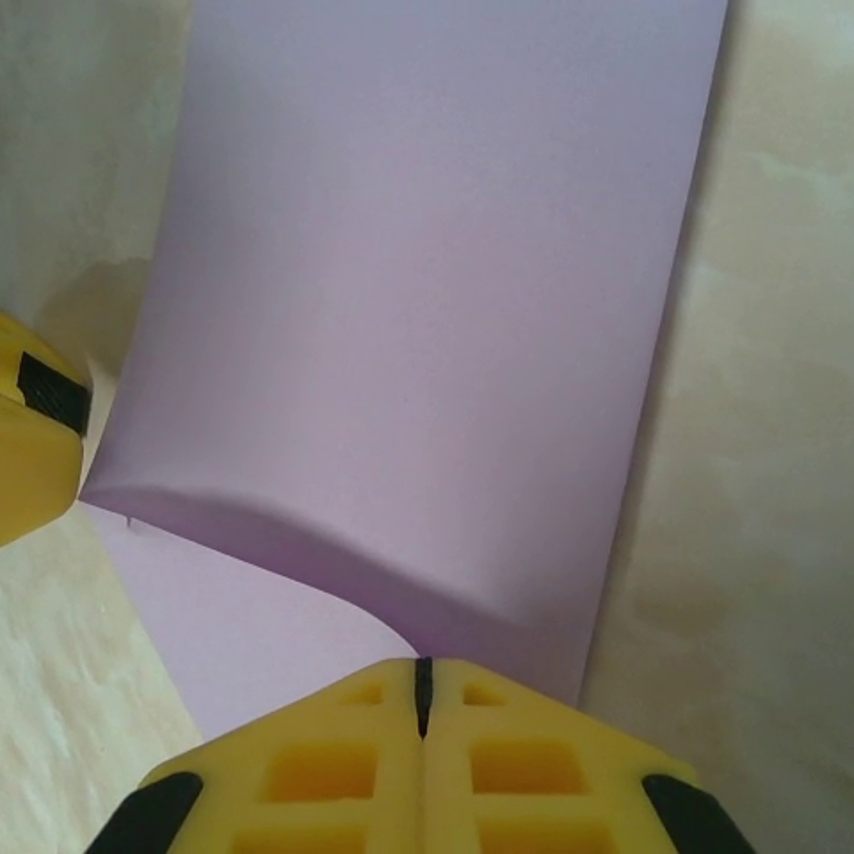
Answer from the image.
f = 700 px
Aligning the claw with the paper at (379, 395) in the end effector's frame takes 0.7 centimeters to the left and 2.8 centimeters up.
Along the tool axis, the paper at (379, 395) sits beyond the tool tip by 3.8 centimeters.
